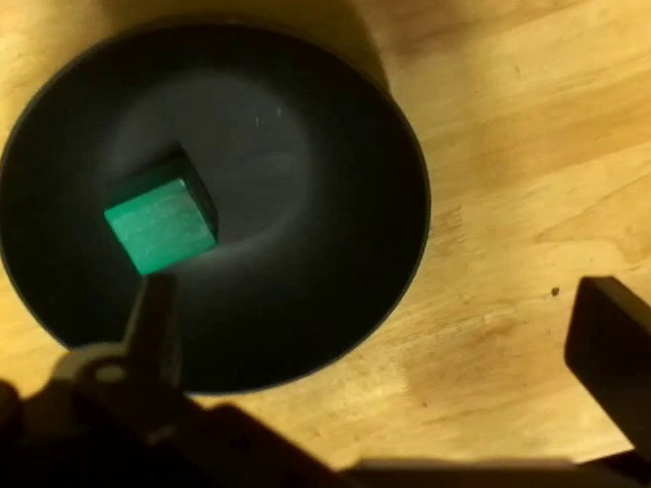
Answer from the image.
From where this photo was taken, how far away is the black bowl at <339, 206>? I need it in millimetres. 356
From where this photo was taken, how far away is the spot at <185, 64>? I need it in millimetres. 321
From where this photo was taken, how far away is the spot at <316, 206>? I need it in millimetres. 361
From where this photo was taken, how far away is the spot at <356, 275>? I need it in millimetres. 358
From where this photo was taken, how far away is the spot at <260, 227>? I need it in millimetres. 368
